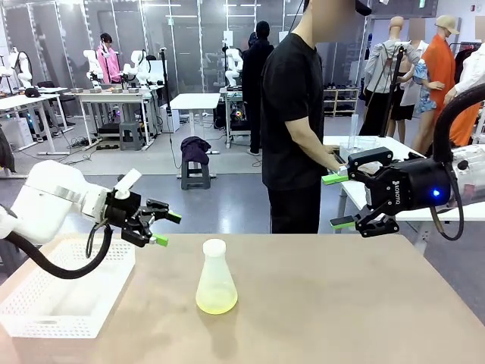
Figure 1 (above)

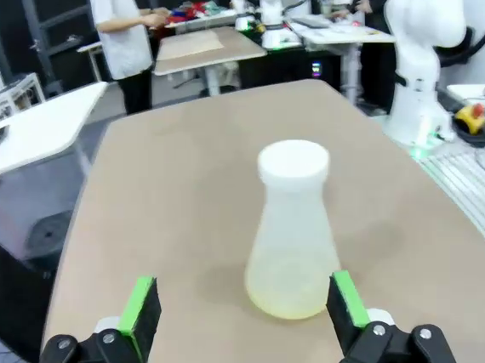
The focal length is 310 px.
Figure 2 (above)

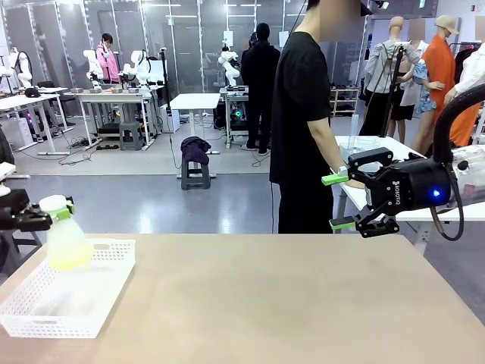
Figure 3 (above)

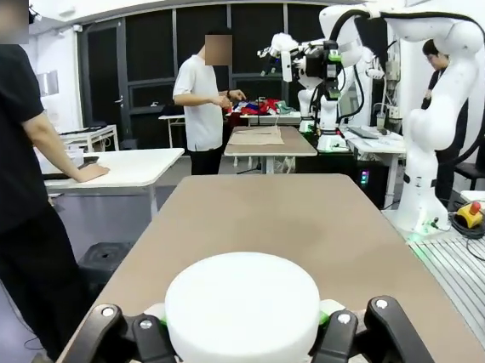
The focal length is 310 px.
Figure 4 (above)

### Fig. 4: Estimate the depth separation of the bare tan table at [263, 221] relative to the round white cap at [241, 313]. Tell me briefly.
The bare tan table at [263, 221] sits 0.642 metres further back.

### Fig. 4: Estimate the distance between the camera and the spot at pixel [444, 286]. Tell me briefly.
Around 0.633 metres.

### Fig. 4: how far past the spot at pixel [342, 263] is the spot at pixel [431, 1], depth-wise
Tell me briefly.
The spot at pixel [431, 1] is 2.549 metres farther back.

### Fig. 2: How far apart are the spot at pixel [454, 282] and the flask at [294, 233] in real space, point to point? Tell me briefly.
0.230 metres

